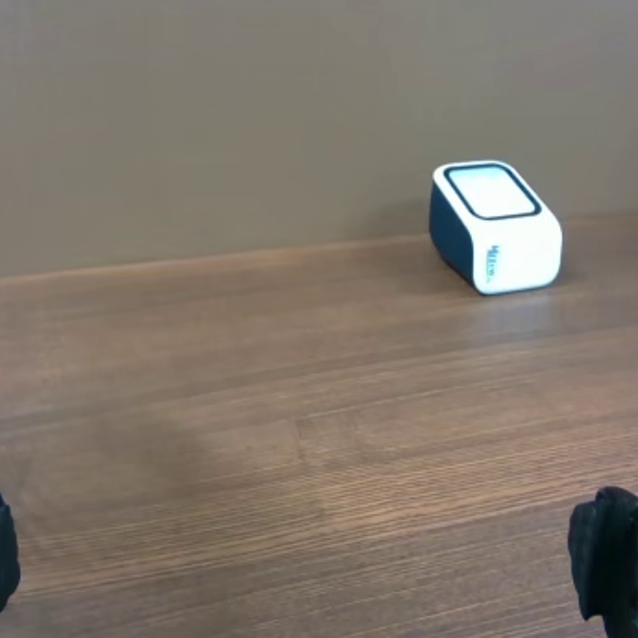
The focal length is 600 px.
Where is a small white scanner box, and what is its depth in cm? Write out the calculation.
Location: (496, 233)
Edges: (429, 227), (561, 227)
Span in pixels = 561 - 429 = 132 px
Real span ≈ 12.2 cm
Distance from the camera = focal length × real span / span in pixels = 600 × 12.2 / 132 = 55.5 cm
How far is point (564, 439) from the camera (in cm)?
37.1
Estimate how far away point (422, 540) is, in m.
0.307
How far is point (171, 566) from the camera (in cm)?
29.6
